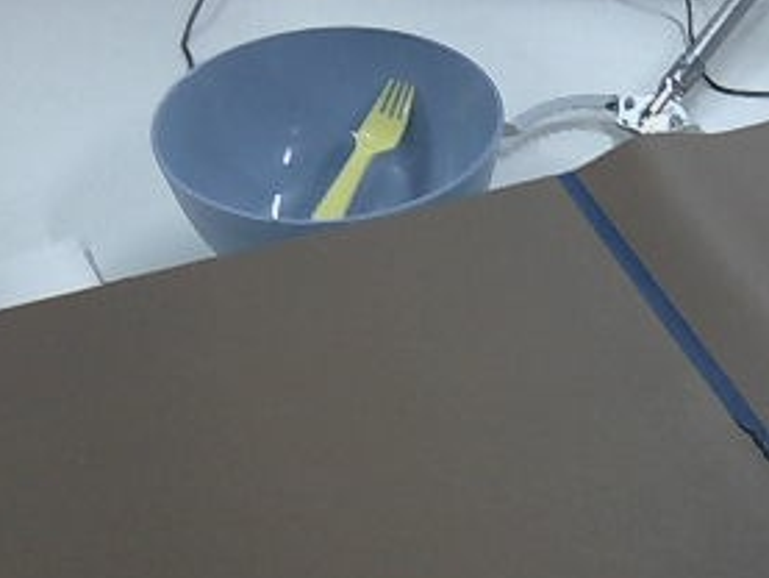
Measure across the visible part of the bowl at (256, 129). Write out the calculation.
Physical size ≈ 19.4 cm
Edge pixels: (160, 166), (492, 86)
Size in pixels = √((492 - 160)² + (166 - 86)²) = 342 px
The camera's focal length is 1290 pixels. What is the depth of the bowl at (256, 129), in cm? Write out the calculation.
Depth = focal length × physical size / size in pixels = 1290 × 19.4 / 342 = 73.2 cm
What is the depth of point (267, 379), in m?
0.567
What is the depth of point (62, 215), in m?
0.807
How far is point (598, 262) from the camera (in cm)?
62.7
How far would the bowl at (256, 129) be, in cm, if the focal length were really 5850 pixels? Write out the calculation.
Depth = focal length × physical size / size in pixels = 5850 × 19.4 / 342 = 331.8 cm
